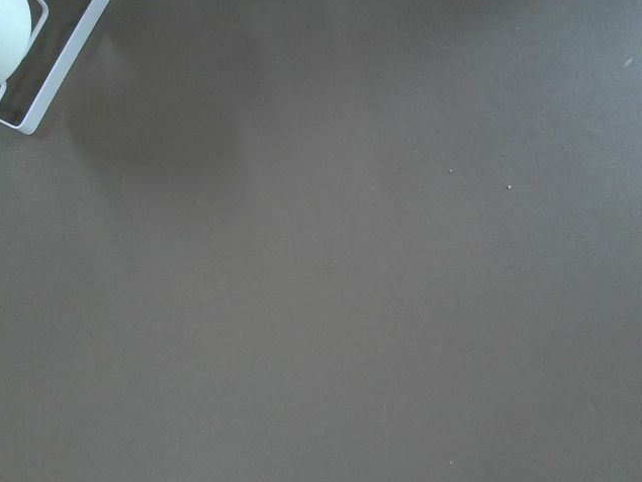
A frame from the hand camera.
The range from the camera to pixel (335, 261) is 323 millimetres.
From the look of it, pixel (385, 354) is 318 millimetres from the camera.
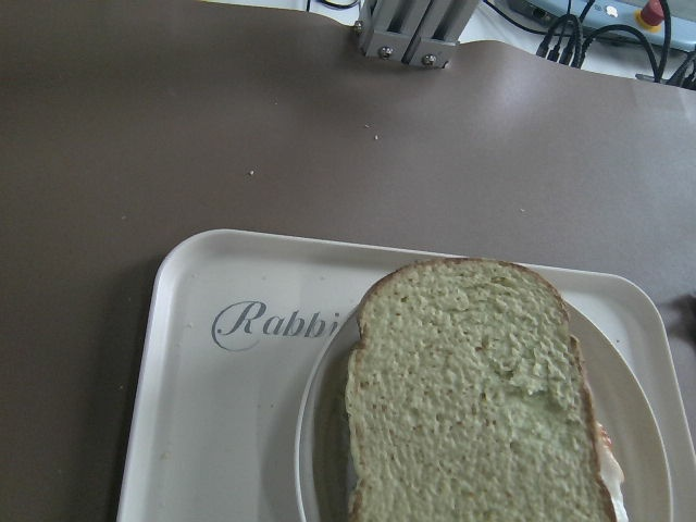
The range from the camera to pixel (313, 268) is 286 millimetres.
From the look of it, pixel (84, 409) is 231 millimetres from the camera.
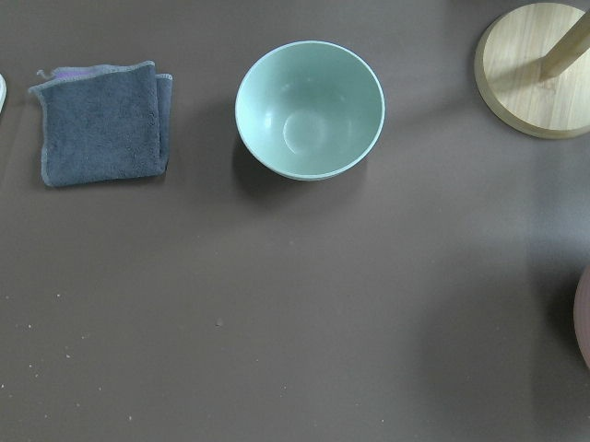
The range from the camera to pixel (167, 360) is 397 millimetres.
From the look of it, pixel (569, 70) is 430 millimetres from the camera.
